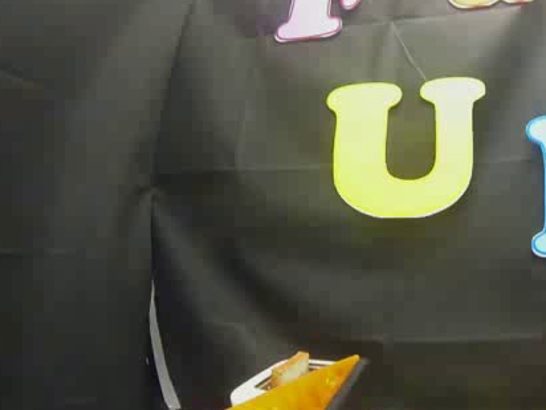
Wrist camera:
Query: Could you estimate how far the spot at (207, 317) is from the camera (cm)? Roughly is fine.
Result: I'd say 95 centimeters.
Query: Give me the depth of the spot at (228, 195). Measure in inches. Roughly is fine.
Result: Looks like 37 inches.
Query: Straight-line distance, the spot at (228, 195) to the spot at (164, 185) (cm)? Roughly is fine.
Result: I'd say 20 centimeters.
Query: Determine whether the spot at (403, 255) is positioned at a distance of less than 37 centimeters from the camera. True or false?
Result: false
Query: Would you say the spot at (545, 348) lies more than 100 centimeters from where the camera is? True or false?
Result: false
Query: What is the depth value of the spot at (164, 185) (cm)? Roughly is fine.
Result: That's 104 centimeters.
